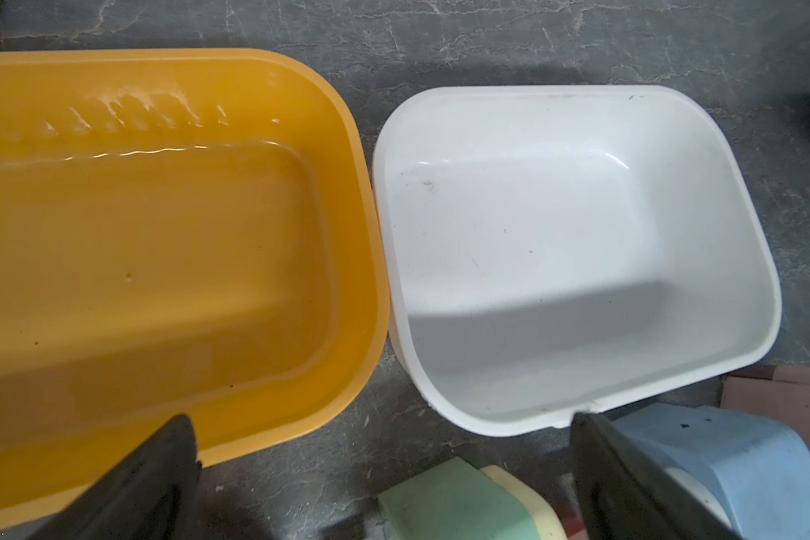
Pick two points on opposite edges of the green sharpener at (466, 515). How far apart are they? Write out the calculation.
Actual span: about 7.6 cm
Edges: (383, 515), (556, 515)
Apparent span = 556 - 383 = 173 px
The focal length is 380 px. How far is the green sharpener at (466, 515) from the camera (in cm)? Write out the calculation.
Distance = focal length * actual span / apparent span = 380 * 7.6 / 173 = 16.7 cm
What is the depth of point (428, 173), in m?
0.26
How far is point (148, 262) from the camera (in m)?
0.20
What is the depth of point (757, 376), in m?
0.27
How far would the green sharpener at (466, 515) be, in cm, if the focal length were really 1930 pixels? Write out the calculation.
Distance = focal length * actual span / apparent span = 1930 * 7.6 / 173 = 84.8 cm
